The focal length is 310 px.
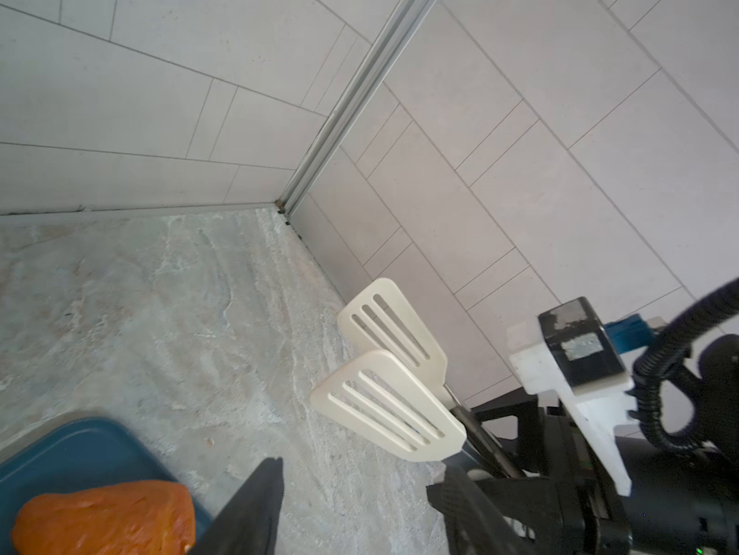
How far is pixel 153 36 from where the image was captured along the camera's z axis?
1.068 ft

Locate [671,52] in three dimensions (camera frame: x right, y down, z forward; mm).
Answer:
(367, -254, 401)

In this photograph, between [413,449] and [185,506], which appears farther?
[185,506]

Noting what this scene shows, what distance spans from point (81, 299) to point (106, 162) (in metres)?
0.166

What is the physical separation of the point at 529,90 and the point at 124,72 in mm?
516

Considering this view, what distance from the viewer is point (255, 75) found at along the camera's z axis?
436 mm

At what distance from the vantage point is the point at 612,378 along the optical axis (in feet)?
0.498

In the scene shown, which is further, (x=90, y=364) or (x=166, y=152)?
(x=166, y=152)

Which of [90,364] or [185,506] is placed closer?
[185,506]

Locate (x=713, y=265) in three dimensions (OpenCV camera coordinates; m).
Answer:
(0.450, -0.014, 0.417)

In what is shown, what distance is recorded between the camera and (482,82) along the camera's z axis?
0.499 m

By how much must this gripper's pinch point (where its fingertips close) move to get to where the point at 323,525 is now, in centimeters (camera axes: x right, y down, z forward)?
(-5.4, 22.6, 26.9)

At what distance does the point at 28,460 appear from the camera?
0.237 meters

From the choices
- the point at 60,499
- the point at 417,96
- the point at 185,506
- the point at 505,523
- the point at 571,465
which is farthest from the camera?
the point at 417,96

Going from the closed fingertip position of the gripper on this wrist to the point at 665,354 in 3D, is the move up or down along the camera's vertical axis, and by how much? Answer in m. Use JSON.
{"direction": "up", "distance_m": 0.023}

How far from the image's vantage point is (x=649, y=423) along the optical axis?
165mm

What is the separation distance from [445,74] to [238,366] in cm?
52.6

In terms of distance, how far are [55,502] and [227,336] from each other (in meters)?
0.224

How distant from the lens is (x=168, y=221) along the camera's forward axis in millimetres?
468

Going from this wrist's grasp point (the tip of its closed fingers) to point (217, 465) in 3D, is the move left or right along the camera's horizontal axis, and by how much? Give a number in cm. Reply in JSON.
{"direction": "left", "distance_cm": 16.4}

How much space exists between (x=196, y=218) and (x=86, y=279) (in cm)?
18.6

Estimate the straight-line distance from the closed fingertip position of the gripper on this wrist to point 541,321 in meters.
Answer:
0.130

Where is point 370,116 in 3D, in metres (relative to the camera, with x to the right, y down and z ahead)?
(0.000, -0.279, 0.594)

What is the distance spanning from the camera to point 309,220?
71.3 cm

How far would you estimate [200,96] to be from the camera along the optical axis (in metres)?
0.407

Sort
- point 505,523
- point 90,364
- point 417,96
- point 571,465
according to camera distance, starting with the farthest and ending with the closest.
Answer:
point 417,96, point 90,364, point 571,465, point 505,523

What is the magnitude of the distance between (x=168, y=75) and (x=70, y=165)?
5.98 inches
